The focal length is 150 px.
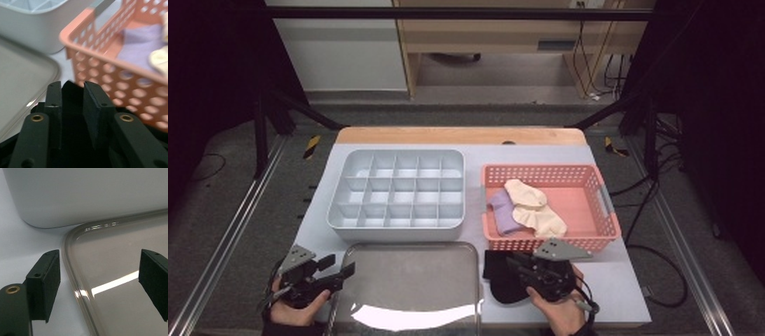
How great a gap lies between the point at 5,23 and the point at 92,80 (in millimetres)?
185

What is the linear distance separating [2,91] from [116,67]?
163 mm

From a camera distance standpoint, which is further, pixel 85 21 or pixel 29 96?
pixel 29 96

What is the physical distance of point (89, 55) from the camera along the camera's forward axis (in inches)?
5.31

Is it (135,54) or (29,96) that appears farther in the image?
(135,54)

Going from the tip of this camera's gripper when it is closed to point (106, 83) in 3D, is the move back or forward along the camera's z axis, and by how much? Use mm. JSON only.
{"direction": "forward", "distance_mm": 43}

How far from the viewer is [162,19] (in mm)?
277

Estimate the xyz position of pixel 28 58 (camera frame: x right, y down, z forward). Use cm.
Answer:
(-9.3, -4.3, 24.4)

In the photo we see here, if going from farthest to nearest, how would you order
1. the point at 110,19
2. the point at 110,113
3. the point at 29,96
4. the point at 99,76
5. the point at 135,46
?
the point at 135,46, the point at 110,19, the point at 29,96, the point at 99,76, the point at 110,113

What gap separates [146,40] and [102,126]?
20.3 centimetres

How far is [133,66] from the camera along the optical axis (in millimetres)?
120

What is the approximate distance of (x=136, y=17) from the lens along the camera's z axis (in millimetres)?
295

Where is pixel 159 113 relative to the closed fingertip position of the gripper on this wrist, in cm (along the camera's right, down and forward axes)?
(7.4, 1.7, 3.2)

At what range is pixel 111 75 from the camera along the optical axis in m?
0.14

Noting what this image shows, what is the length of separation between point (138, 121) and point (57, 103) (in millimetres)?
39

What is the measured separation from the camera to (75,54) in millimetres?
148

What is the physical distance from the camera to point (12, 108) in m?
0.19

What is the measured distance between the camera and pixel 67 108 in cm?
18.0

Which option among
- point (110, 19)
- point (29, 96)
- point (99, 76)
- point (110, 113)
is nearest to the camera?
point (110, 113)

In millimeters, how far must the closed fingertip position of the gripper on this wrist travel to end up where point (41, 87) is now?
108

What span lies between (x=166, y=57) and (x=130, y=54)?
0.148ft

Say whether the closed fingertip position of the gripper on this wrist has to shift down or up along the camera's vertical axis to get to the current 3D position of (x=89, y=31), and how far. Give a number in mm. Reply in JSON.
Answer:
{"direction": "up", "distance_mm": 70}

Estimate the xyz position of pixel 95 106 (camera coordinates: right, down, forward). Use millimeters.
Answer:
(6, 12, 82)

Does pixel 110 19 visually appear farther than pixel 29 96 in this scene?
Yes

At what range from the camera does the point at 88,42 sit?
0.19 metres

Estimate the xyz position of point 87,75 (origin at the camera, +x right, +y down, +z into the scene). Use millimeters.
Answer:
(3, -8, 163)

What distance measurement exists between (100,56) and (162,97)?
0.06m
